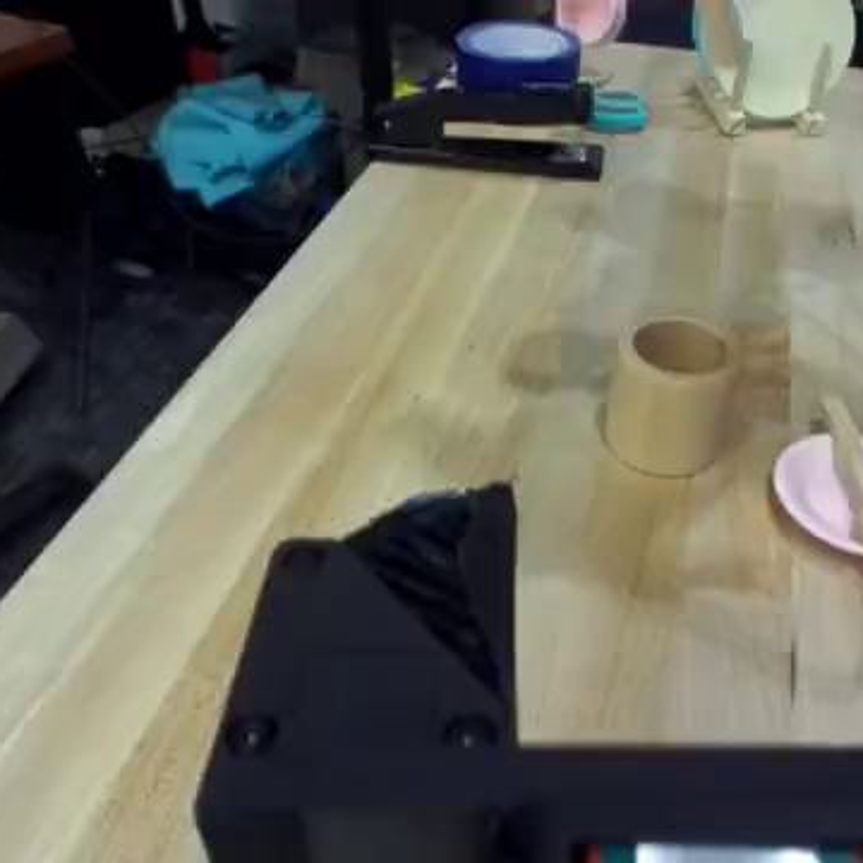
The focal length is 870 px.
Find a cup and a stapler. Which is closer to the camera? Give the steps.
Cup: at (674, 372), depth ≈ 42.8 cm
Stapler: at (408, 135), depth ≈ 66.9 cm
Compare the depths: 42.8 < 66.9
Closer: cup
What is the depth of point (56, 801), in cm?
29.7
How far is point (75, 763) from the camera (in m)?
0.307
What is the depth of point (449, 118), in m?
0.659
